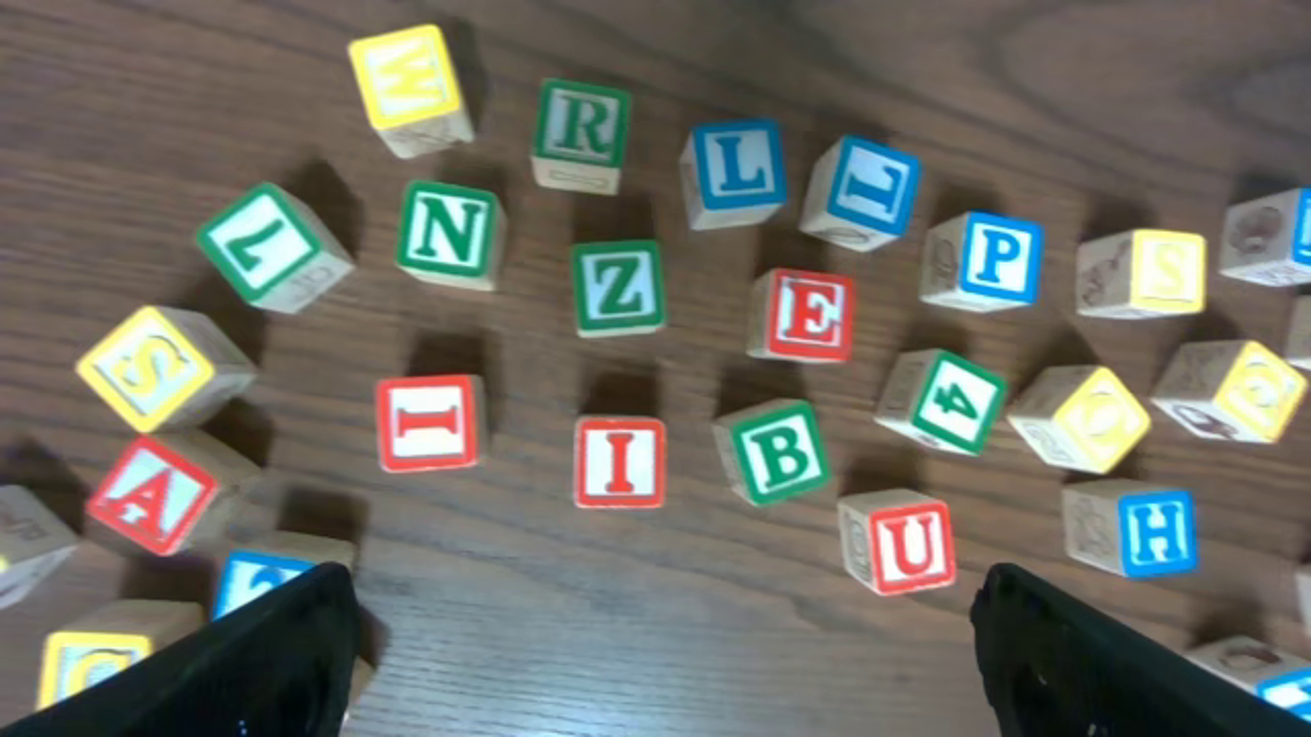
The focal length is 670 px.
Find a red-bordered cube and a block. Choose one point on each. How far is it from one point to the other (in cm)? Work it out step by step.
Red-bordered cube: at (617, 441), depth ≈ 22.5 cm
Block: at (166, 369), depth ≈ 20.8 cm
Offset in the image plane ≈ 14.4 cm
Depth offset = 22.5 − 20.8 = 1.7 cm
Total distance = √(offset in the image plane² + depth offset²) = √(14.4² + 1.7²) = 14.5 cm
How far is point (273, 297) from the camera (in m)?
0.219
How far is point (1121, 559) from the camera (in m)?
0.246
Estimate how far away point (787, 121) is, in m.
0.265
